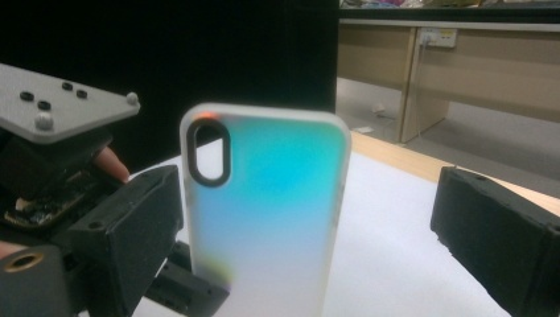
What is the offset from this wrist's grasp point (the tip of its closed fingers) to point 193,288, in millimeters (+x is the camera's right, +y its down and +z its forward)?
(-54, 61, 37)

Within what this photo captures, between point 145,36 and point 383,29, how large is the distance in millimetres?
1219

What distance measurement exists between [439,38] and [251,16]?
0.909 meters

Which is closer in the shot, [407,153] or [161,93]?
[407,153]

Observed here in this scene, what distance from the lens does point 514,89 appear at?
4.163ft

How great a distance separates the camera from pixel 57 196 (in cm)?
14.3

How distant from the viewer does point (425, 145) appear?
67.82 inches

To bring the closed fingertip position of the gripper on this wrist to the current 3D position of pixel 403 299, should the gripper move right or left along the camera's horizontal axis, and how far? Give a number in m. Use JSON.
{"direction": "right", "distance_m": 0.098}

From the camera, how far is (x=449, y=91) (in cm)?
147.3

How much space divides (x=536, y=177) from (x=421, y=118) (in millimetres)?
642

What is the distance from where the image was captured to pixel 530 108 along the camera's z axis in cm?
126.1

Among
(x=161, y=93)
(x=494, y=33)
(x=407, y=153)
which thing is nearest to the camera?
(x=407, y=153)

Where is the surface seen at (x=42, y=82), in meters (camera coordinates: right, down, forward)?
(-0.106, -0.034, 0.127)

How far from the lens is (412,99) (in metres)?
1.631

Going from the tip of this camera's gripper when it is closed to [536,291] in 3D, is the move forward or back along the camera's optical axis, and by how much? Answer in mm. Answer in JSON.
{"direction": "back", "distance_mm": 48}

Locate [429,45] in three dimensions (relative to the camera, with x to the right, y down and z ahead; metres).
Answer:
(0.754, -0.572, 1.437)

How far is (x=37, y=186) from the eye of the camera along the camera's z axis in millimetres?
122

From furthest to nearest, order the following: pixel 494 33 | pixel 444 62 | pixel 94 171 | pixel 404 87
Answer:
pixel 404 87, pixel 444 62, pixel 494 33, pixel 94 171

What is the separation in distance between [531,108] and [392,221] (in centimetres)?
138.0

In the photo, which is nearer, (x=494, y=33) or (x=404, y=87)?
(x=494, y=33)

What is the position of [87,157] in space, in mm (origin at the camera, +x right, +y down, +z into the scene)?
(-94, -1, 140)

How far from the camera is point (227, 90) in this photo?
52.73 inches

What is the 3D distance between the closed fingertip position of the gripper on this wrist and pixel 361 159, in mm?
358

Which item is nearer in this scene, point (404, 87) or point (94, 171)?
point (94, 171)

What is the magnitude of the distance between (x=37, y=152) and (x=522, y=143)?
2.185m

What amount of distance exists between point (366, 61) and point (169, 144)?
124.1 cm

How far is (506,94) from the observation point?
1.300 metres
